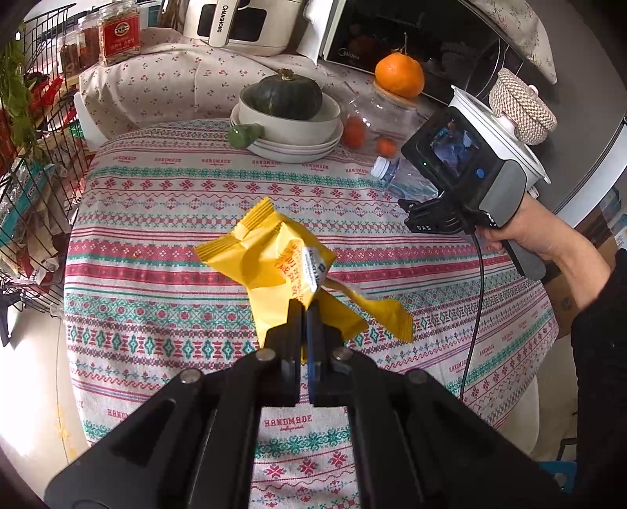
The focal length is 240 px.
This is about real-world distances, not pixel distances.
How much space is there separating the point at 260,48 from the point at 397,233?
0.431 m

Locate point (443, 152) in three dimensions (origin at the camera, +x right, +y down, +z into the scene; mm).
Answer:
(146, -98, 207)

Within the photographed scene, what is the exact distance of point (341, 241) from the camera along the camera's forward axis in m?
0.279

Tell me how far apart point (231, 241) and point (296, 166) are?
0.743 ft

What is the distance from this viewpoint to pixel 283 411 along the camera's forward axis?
0.549ft

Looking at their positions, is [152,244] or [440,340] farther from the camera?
[440,340]

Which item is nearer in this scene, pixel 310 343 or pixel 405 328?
pixel 310 343

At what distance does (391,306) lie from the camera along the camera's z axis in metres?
0.127

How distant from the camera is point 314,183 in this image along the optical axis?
32.4 centimetres

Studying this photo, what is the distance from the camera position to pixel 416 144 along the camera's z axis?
210mm

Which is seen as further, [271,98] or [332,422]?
[271,98]

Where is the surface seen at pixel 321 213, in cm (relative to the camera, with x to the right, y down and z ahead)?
(2.3, -4.0, 29.6)

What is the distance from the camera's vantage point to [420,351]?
0.226 meters

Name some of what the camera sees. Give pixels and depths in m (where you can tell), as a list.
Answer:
- wire rack (31,157)
- patterned tablecloth (157,219): 0.230 m
- yellow snack wrapper (274,255): 0.134 m
- dark squash (286,98): 0.273 m
- bottle (392,176)

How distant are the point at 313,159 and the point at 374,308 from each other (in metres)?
0.259

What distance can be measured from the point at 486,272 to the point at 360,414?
0.400m

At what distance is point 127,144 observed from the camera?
0.895ft

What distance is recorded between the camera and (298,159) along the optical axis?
12.39 inches
